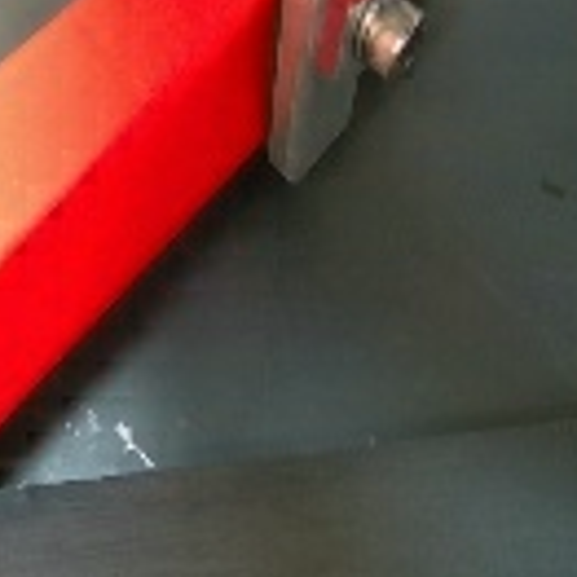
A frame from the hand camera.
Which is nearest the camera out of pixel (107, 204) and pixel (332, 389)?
pixel (107, 204)
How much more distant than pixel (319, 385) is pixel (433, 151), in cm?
2.2cm
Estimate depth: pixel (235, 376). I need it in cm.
13.7cm
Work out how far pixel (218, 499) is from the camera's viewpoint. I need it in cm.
11.4cm
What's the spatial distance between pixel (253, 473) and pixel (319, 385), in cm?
2.5cm
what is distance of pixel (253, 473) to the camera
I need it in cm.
11.9cm
